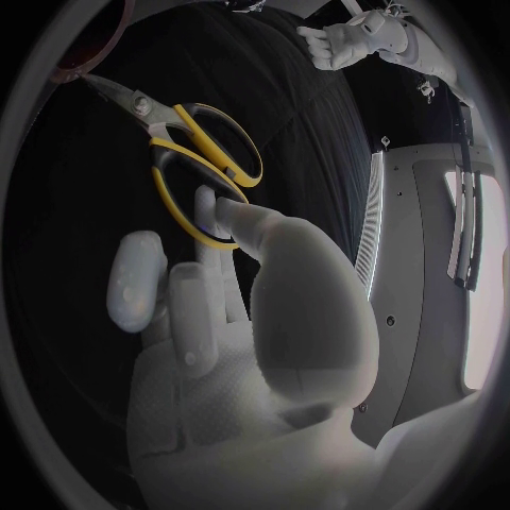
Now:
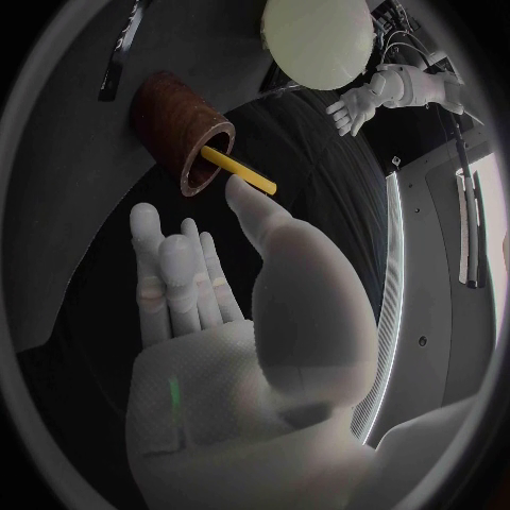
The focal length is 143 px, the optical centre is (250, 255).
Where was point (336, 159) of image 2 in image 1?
[323, 115]
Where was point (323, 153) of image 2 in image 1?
[309, 103]
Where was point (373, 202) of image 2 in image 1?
[356, 172]
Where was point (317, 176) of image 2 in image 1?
[298, 124]
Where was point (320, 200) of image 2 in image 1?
[299, 149]
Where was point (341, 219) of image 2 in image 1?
[320, 177]
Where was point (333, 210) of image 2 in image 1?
[312, 165]
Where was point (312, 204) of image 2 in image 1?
[290, 151]
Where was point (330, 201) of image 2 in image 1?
[311, 154]
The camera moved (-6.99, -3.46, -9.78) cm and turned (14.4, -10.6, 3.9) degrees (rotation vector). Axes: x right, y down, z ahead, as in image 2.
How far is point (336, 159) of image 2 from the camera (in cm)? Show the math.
In image 1: (323, 115)
Lens distortion: too large to triangulate
Depth by eye ≈ 104.5 cm
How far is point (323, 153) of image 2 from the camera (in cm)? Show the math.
In image 1: (309, 103)
Lens distortion: too large to triangulate
Depth by eye ≈ 96.7 cm
